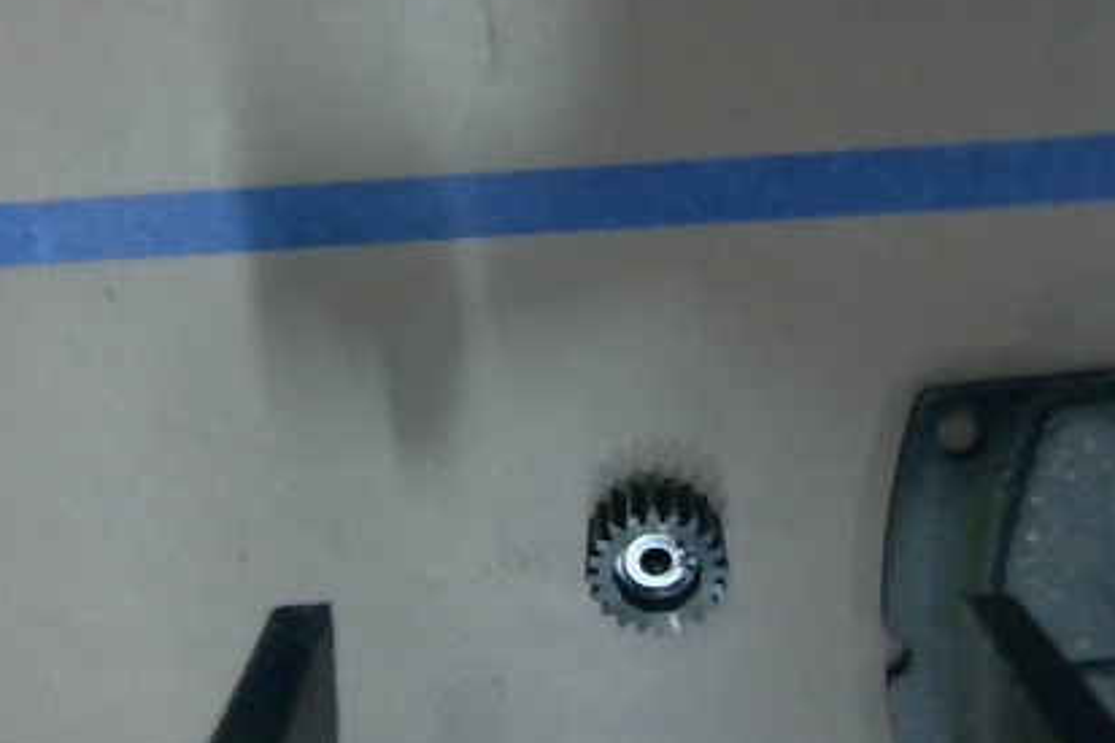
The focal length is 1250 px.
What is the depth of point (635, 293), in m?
0.19
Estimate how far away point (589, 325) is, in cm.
19.2
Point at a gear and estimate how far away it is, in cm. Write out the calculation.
Position in the image: (657, 547)
Opposite edges: (657, 476), (657, 633)
Size in pixels = 633 - 476 = 157 px
True size ≈ 2.6 cm
Distance from the camera = focal length × true size / size in pixels = 1250 × 2.6 / 157 = 20.7 cm
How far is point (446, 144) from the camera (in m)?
0.18
